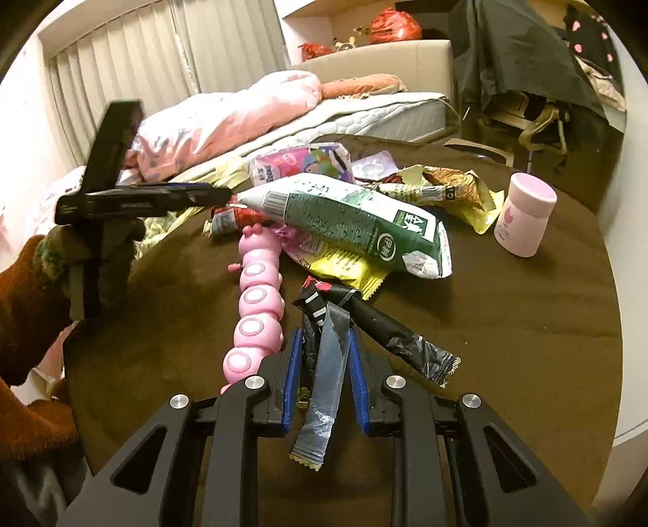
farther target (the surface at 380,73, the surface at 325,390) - the surface at 380,73
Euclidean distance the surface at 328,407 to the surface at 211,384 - 0.103 meters
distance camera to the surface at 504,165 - 0.270 meters
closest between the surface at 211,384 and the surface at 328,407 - the surface at 328,407
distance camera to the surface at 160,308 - 0.207 meters
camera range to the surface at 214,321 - 0.189 meters
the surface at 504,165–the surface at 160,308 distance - 0.469 meters
